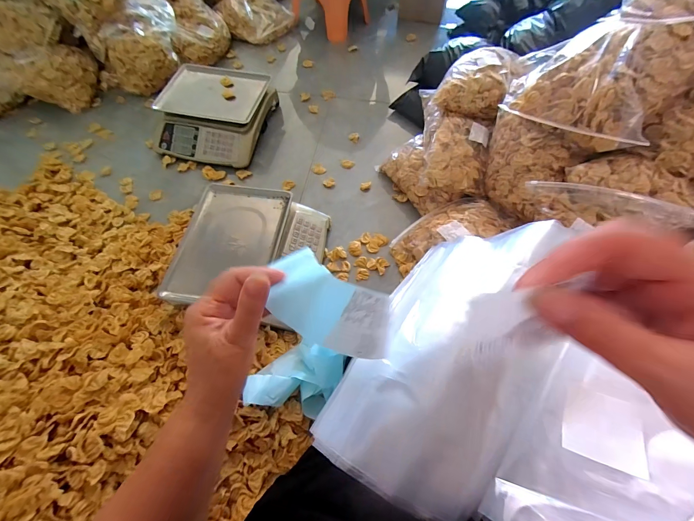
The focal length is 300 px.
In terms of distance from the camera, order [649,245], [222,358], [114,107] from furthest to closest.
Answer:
[114,107] → [222,358] → [649,245]

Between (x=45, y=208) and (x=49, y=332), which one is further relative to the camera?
(x=45, y=208)

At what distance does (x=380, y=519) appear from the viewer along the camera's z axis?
0.914 ft

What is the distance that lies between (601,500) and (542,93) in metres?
0.77

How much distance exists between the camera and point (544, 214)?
2.326 ft

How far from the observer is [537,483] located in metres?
0.27

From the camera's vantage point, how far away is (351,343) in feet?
0.86

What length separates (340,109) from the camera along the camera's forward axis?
111.4cm

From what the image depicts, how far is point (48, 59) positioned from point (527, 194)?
1.57 m

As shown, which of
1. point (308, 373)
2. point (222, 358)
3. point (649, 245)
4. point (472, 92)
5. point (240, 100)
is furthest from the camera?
point (240, 100)

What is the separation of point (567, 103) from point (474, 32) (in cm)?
79.6

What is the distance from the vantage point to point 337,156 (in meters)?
1.01

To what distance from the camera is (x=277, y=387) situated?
2.120ft

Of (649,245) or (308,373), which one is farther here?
(308,373)

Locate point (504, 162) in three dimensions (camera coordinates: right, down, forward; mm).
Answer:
(395, -246, 762)

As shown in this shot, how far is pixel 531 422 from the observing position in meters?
0.29

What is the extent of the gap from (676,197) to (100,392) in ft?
4.03

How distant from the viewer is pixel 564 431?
10.82 inches

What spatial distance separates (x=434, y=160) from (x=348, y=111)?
0.49 meters

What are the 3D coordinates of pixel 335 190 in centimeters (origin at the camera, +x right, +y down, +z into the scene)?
(-3.7, -22.2, 96.7)

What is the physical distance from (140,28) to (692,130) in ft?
5.18

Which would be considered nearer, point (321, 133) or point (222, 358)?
point (222, 358)

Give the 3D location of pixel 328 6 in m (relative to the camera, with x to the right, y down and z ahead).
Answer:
(-0.078, -1.043, 1.251)
